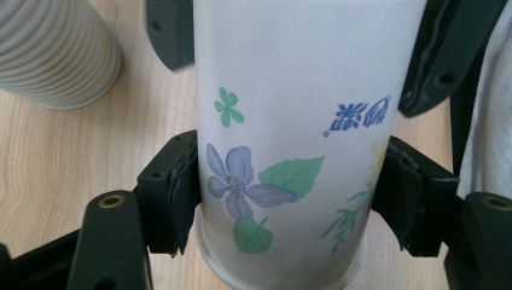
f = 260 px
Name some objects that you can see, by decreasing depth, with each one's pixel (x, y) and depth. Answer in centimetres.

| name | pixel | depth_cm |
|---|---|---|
| light gray cloth | [487, 162] | 17.8 |
| white ribbed cup stack | [54, 53] | 13.2 |

